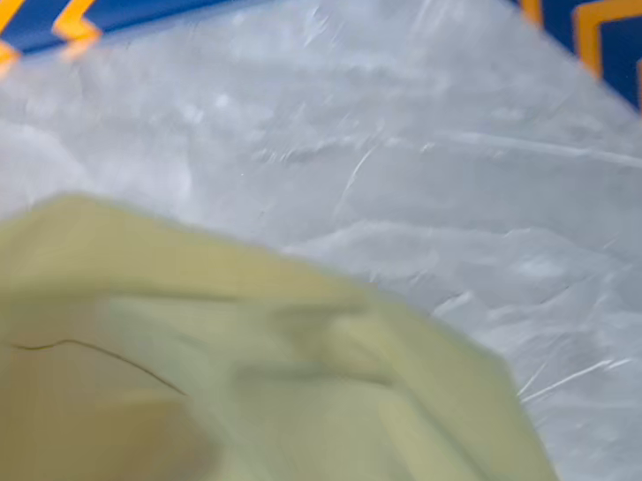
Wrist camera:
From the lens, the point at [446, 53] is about 64 cm away.
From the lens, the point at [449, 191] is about 54 cm away.
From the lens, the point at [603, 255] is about 54 cm away.
